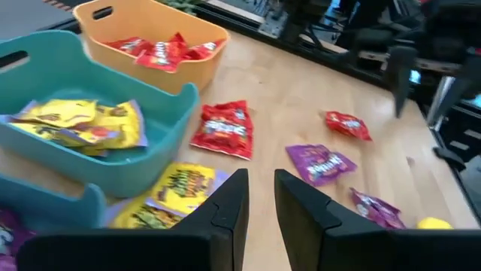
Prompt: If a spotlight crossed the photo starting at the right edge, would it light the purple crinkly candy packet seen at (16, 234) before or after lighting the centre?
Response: After

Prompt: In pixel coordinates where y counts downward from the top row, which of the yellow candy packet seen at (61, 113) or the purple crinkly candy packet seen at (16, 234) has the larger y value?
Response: The purple crinkly candy packet

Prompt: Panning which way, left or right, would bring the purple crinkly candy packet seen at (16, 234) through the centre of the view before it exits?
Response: Left

